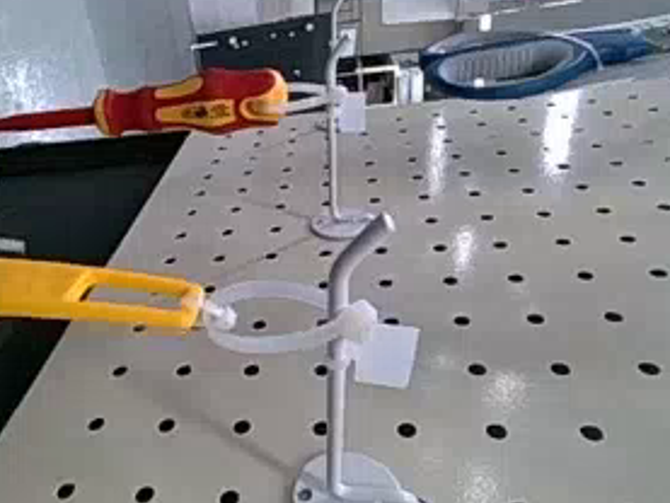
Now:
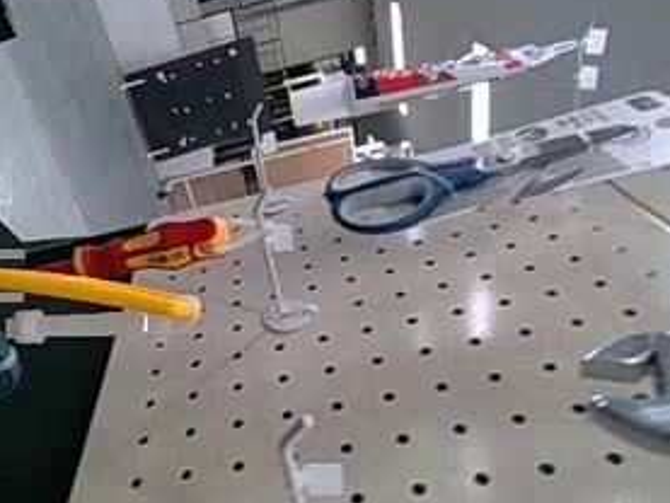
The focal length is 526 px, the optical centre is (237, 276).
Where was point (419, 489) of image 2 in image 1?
[497, 433]
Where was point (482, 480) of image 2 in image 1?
[590, 435]
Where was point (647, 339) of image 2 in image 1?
out of view
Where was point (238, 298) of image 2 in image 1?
[282, 202]
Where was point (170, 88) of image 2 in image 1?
[240, 54]
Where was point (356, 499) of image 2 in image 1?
[406, 430]
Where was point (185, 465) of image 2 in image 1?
[183, 360]
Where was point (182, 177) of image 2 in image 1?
hidden
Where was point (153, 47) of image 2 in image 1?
[231, 13]
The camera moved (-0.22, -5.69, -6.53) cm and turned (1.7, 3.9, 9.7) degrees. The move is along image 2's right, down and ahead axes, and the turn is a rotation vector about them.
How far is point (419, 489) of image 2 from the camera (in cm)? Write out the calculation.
In image 1: (497, 433)
Lens distortion: small
Without the rotation = (497, 433) rotated by (-1.7, -3.9, -9.7) degrees = (479, 403)
Disparity in y = 403 - 489 = -86 px
Pixels from centre = 403 - 276 = 127 px
Depth = (focal length * move down - pixels from centre * move ahead) / disparity = (526 * (-5.69) - 127 * (-6.53)) / (-86) = (-2992.94 - (-829.31)) / (-86) = -2163.63 / (-86) = 25.2 cm
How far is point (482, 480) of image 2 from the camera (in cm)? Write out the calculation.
In image 1: (590, 435)
Lens distortion: small
Without the rotation = (590, 435) rotated by (-1.7, -3.9, -9.7) degrees = (565, 388)
Disparity in y = 388 - 480 = -92 px
Pixels from centre = 388 - 276 = 112 px
Depth = (focal length * move down - pixels from centre * move ahead) / disparity = (526 * (-5.69) - 112 * (-6.53)) / (-92) = (-2992.94 - (-731.36)) / (-92) = -2261.58 / (-92) = 24.6 cm
